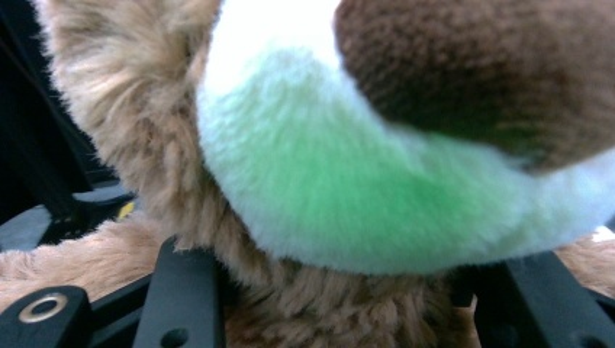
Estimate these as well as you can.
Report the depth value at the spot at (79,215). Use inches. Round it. 55 inches
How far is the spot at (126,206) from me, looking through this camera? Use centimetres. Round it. 157 centimetres
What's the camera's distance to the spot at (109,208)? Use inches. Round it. 60 inches
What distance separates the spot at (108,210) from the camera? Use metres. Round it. 1.51 metres
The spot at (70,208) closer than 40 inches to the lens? No
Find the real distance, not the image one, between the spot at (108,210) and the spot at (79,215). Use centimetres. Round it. 13 centimetres
